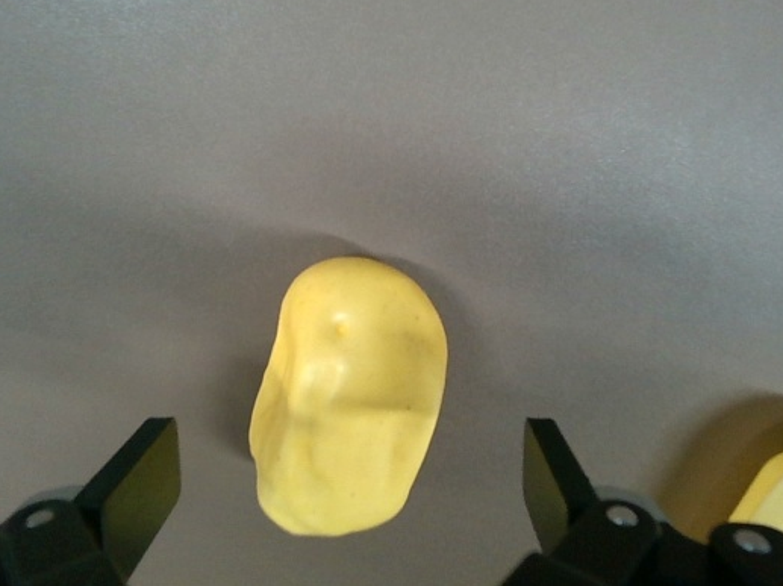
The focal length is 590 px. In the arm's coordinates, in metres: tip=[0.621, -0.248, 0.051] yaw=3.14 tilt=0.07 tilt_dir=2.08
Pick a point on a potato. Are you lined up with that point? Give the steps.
Potato: pixel (352, 414)
Spot straight below the gripper: (353, 429)
Gap right in the image ≈ 0.000 m
Gap up in the image ≈ 0.005 m
Image right, in the arm's axes = (cos(yaw), sin(yaw)) = (cos(3.14), sin(3.14)) = (-1.000, 0.002)
Image up, in the arm's axes = (-sin(yaw), cos(yaw)) = (-0.002, -1.000)
Move = gap right × image right + gap up × image up = 0.000 × (-1.000, 0.002) + 0.005 × (-0.002, -1.000) = (0.000, -0.005) m
Target = tip + move = (0.621, -0.248) + (0.000, -0.005) = (0.621, -0.253) m
Length of the move = √(0.000² + (-0.005)²) = 0.005 m
Lined up (within 0.02 m)? 0.005 < 0.02, so yes
